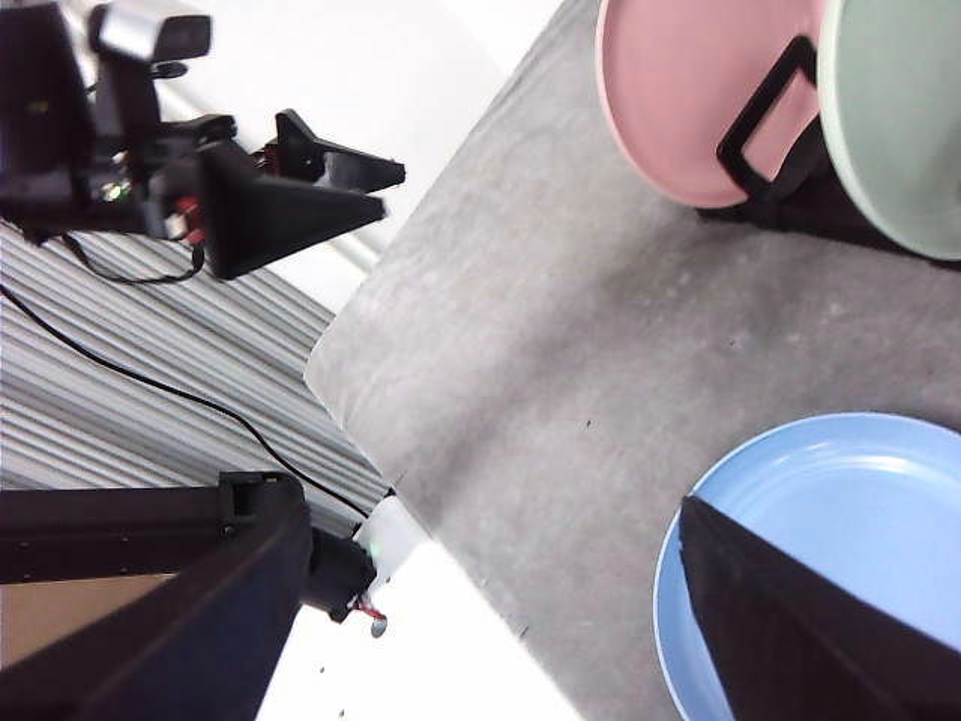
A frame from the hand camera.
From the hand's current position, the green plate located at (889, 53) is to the right.
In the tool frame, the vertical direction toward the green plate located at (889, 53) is up.
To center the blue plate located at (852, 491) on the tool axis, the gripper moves 19 centimetres to the right and 13 centimetres down.
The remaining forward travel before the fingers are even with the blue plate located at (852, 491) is 21 centimetres.
